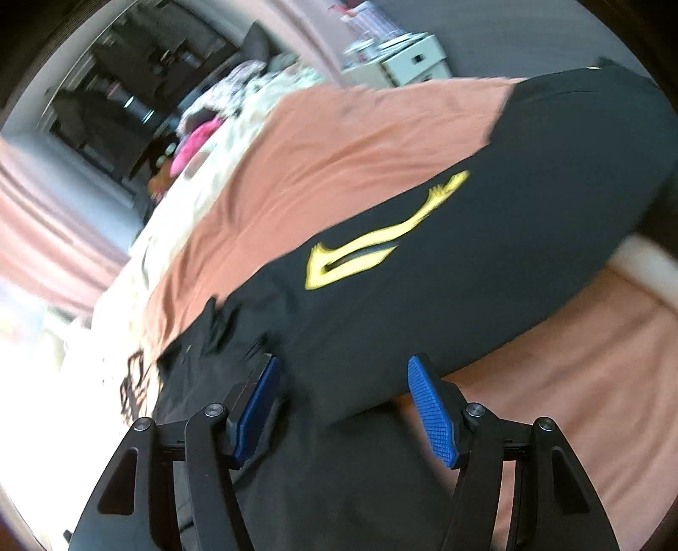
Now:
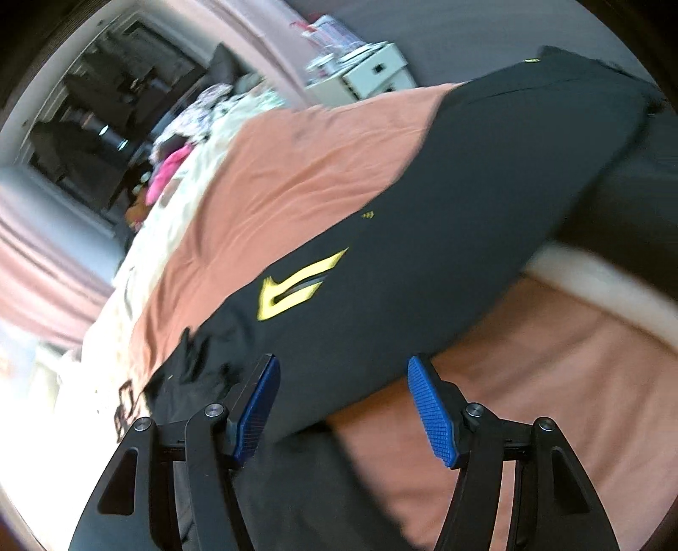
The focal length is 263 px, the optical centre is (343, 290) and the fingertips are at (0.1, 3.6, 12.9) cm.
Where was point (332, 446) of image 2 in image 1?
[397, 427]
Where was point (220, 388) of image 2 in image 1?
[255, 359]
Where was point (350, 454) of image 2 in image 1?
[418, 435]
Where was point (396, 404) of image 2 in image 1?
[483, 381]
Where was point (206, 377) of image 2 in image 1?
[234, 348]
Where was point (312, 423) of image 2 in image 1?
[371, 407]
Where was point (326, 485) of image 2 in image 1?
[389, 472]
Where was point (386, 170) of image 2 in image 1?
[446, 149]
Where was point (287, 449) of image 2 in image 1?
[339, 433]
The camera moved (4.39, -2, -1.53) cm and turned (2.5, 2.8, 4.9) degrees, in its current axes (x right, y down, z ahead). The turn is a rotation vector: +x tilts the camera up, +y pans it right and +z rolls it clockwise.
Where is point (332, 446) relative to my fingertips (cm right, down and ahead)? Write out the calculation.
In image 1: (397, 427)
Lens distortion: too large to triangulate
Depth ~ 16.7 cm
Right of the camera ~ -0.8 cm
Down from the camera ~ 11.3 cm
From the fingertips = (right, down, depth) - fingertips = (-0.8, 11.3, 16.7) - (0.1, 3.6, 12.9) = (-0.9, 7.7, 3.8) cm
Between the fingers? no
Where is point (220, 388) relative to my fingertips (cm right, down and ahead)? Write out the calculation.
In image 1: (255, 359)
Lens distortion: too large to triangulate
Depth ~ 26.2 cm
Right of the camera ~ -14.1 cm
Down from the camera ~ 11.1 cm
From the fingertips = (right, down, depth) - fingertips = (-14.1, 11.1, 26.2) - (0.1, 3.6, 12.9) = (-14.2, 7.5, 13.3) cm
Between the fingers? no
